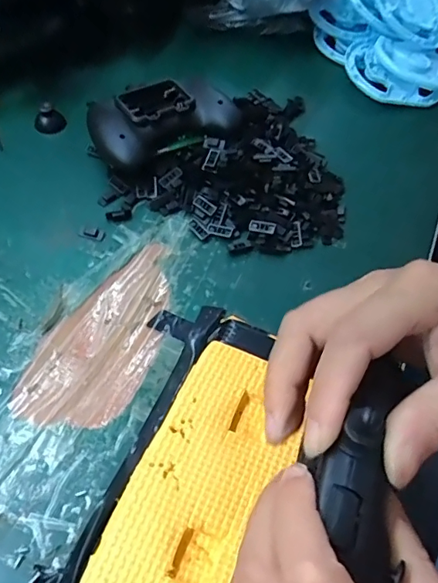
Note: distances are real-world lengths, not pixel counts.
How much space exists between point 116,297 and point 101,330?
2.8 centimetres

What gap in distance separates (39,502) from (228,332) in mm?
143

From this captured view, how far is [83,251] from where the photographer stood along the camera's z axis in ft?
1.20

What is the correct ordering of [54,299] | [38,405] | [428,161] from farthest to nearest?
[428,161], [54,299], [38,405]

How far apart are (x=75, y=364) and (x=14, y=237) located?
0.12 meters

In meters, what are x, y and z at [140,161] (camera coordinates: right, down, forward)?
(-0.062, -0.102, 0.387)

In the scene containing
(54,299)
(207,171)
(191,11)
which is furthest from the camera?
(191,11)

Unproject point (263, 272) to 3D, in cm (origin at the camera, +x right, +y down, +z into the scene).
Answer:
(3.2, -1.4, 36.2)

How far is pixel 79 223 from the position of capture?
377 mm

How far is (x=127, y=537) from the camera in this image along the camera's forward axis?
23.9cm

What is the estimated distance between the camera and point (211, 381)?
290mm

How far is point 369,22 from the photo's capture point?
20.09 inches

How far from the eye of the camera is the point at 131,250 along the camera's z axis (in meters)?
0.37

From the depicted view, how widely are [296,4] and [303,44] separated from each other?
5.8cm

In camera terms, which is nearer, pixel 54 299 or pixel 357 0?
pixel 54 299

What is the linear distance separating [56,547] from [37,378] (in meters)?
0.10

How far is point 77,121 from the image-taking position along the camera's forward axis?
45.5cm

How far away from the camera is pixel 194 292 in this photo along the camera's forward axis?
34.7 cm

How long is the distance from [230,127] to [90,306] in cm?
19.4

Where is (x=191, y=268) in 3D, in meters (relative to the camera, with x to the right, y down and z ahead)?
(-0.020, -0.017, 0.359)

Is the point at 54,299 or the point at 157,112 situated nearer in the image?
the point at 54,299
